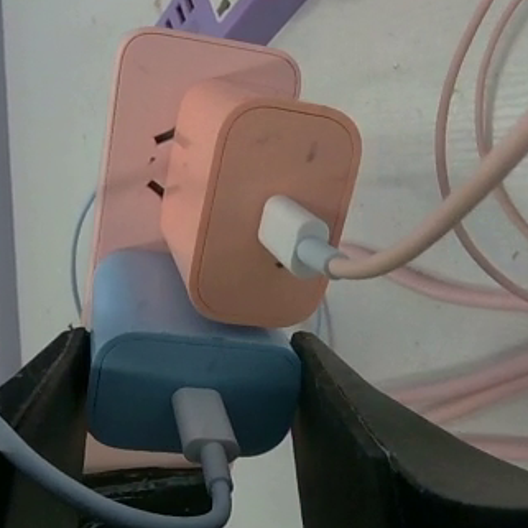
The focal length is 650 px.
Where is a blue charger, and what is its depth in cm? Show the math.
Position in the image: (155, 347)
Edges: (93, 348), (297, 356)
Size in the image = sqrt((297 - 93)**2 + (356 - 348)**2) = 204 px
Actual size ~ 3.9 cm
Depth = focal length * actual size / size in the image = 650 * 3.9 / 204 = 12.4 cm
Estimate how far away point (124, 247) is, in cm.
16.0
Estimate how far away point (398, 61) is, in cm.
28.2
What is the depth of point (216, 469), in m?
0.11
